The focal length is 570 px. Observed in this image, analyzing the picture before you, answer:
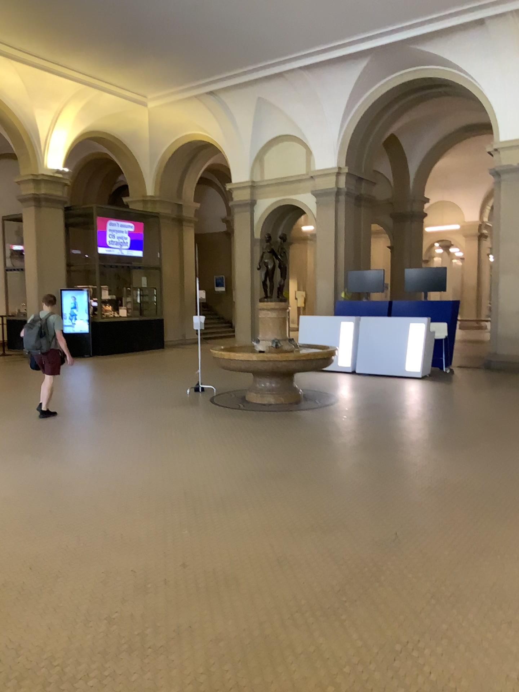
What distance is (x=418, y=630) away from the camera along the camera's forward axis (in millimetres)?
2701

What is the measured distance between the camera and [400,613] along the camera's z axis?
2.84 meters

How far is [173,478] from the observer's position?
484 centimetres

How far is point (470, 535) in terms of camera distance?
371 cm

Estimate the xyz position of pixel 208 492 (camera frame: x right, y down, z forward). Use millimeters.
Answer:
(-397, 1216, 4543)

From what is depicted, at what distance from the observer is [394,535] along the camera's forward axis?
3.74m

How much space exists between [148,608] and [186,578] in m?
0.34

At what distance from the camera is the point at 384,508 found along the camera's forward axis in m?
4.19

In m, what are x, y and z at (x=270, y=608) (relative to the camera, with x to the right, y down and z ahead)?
(0.06, 1.36, 2.90)

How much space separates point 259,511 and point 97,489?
1.36m

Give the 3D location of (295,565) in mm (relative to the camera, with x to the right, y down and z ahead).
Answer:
(212, 1325, 3357)

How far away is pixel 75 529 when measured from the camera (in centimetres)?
385

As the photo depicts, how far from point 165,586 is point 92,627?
472 mm

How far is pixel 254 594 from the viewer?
9.94ft

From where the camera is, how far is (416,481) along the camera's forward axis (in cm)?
470
